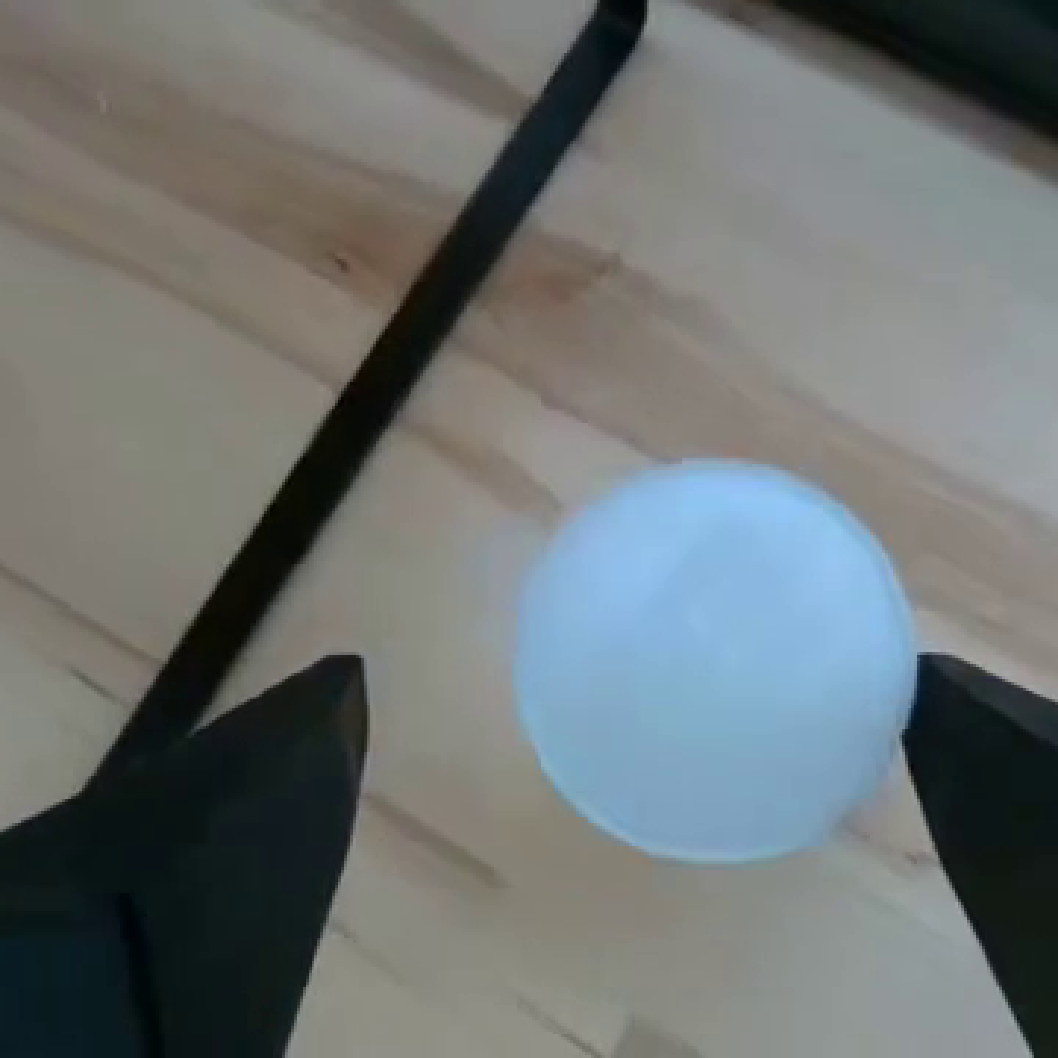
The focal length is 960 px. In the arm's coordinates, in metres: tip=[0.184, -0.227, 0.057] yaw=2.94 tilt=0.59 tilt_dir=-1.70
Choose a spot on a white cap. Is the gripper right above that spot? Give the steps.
White cap: at (715, 659)
Going straight down, the gripper lands at: (644, 698)
Gap right in the picture ≈ 0.008 m
Gap up in the picture ≈ 0.004 m
Picture right, in the arm's axes = (cos(yaw), sin(yaw)) = (cos(2.94), sin(2.94)) = (-0.980, 0.200)
Picture up, in the arm's axes = (-sin(yaw), cos(yaw)) = (-0.200, -0.980)
Move = gap right × picture right + gap up × picture up = 0.008 × (-0.980, 0.200) + 0.004 × (-0.200, -0.980) = (-0.009, -0.002) m
Target = tip + move = (0.184, -0.227) + (-0.009, -0.002) = (0.175, -0.229) m
Length of the move = √((-0.009)² + (-0.002)²) = 0.009 m
Lined up (within 0.02 m)? 0.009 < 0.02, so yes
